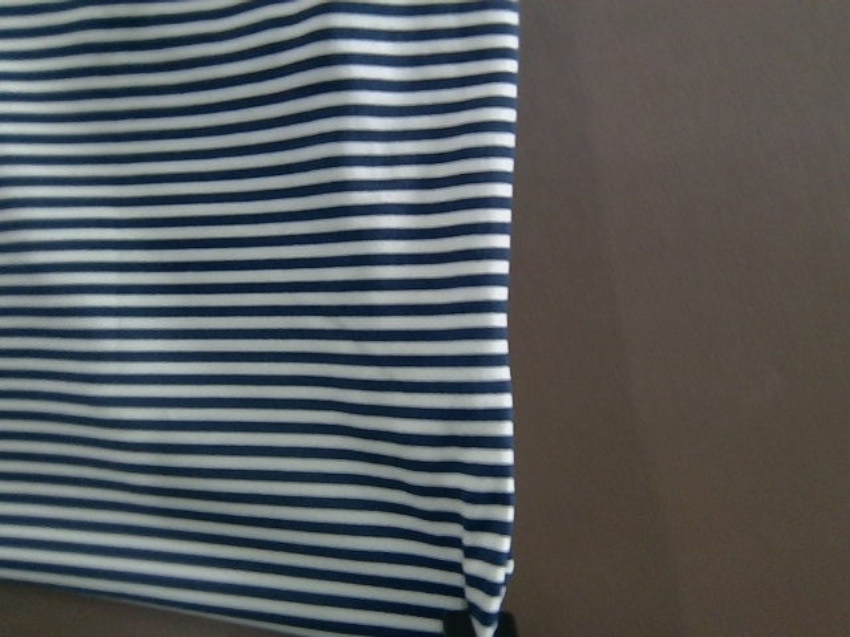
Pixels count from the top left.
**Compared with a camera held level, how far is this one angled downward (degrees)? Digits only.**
86

